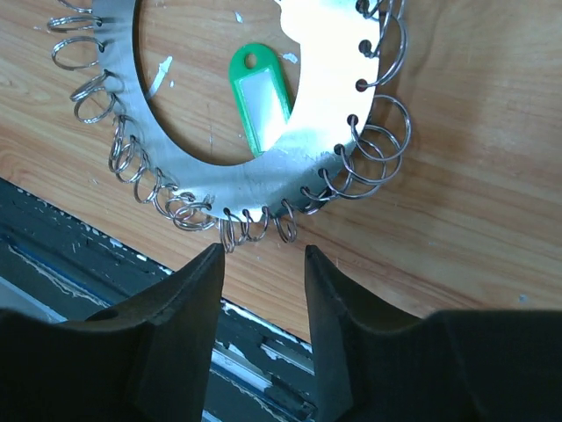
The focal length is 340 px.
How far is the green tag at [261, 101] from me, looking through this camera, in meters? 0.141 meters
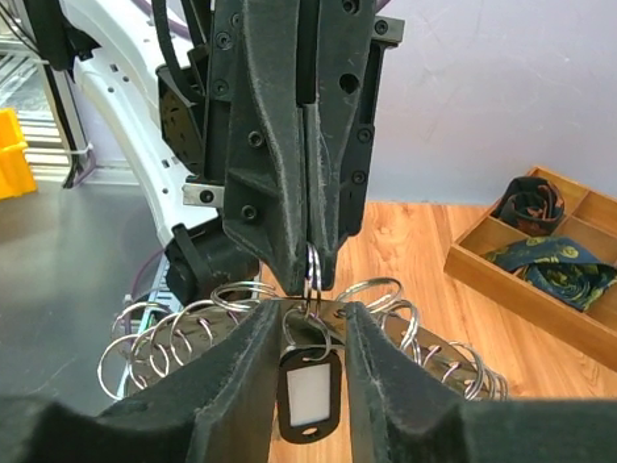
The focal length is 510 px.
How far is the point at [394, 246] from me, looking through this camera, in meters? 0.705 meters
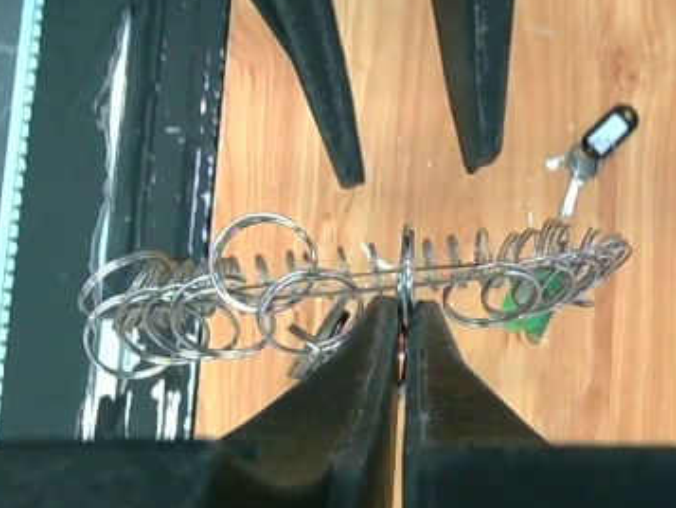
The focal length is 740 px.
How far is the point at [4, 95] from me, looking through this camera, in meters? 0.497 meters
